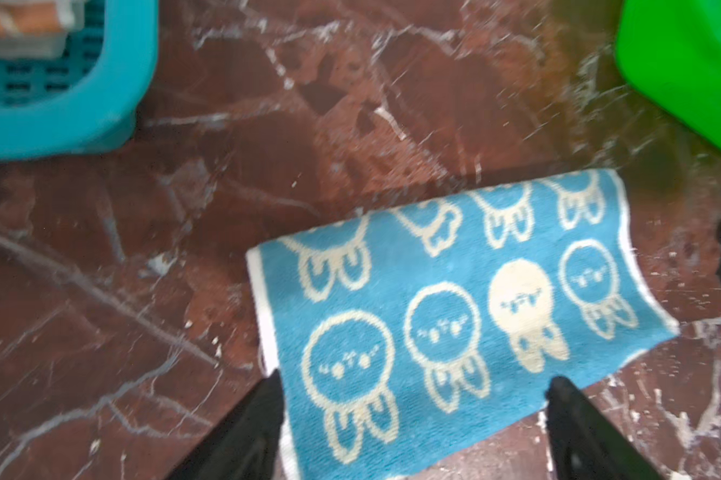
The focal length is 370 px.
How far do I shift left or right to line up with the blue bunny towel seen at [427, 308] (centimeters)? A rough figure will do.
1 centimeter right

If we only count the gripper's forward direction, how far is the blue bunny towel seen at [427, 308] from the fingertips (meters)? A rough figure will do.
0.11 meters

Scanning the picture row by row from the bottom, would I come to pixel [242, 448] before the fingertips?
yes

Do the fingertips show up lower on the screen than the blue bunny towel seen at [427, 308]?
yes

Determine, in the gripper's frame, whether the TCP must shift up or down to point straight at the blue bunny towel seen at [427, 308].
down

